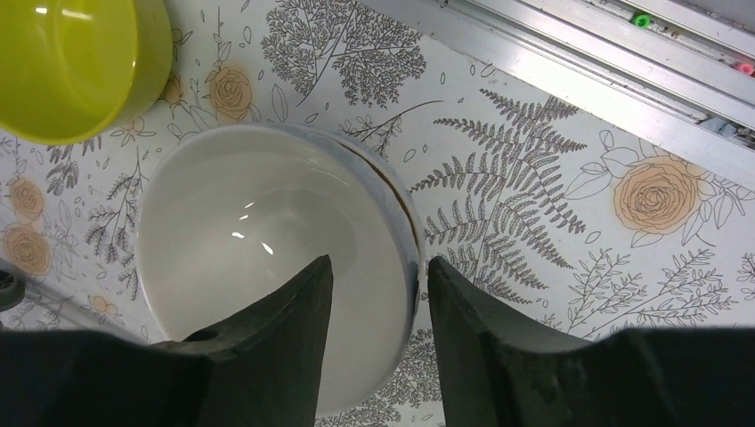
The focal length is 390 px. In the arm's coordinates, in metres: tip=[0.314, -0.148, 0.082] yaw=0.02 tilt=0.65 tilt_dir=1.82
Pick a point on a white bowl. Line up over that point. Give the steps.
White bowl: pixel (263, 199)
Spot straight below the gripper: (404, 217)
Error right in the image ≈ -0.058 m
Error up in the image ≈ 0.020 m
Image right, in the arm's axes = (cos(yaw), sin(yaw)) = (cos(0.02), sin(0.02)) = (1.000, 0.020)
Image up, in the arm's axes = (-sin(yaw), cos(yaw)) = (-0.020, 1.000)
Move = error right × image right + error up × image up = -0.058 × (1.000, 0.020) + 0.020 × (-0.020, 1.000) = (-0.058, 0.019) m
Target = tip + move = (0.314, -0.148) + (-0.058, 0.019) = (0.256, -0.129) m
Length of the move = √((-0.058)² + 0.019²) = 0.061 m
Lined up before the move (within 0.02 m)? 0.061 ≥ 0.02, so no
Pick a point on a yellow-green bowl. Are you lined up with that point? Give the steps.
Yellow-green bowl: pixel (85, 52)
Spot straight below the gripper: (404, 217)
Error right in the image ≈ -0.187 m
Error up in the image ≈ 0.096 m
Image right, in the arm's axes = (cos(yaw), sin(yaw)) = (cos(0.02), sin(0.02)) = (1.000, 0.020)
Image up, in the arm's axes = (-sin(yaw), cos(yaw)) = (-0.020, 1.000)
Move = error right × image right + error up × image up = -0.187 × (1.000, 0.020) + 0.096 × (-0.020, 1.000) = (-0.189, 0.092) m
Target = tip + move = (0.314, -0.148) + (-0.189, 0.092) = (0.125, -0.056) m
Length of the move = √((-0.189)² + 0.092²) = 0.210 m
Lined up (within 0.02 m)? 0.210 ≥ 0.02, so no
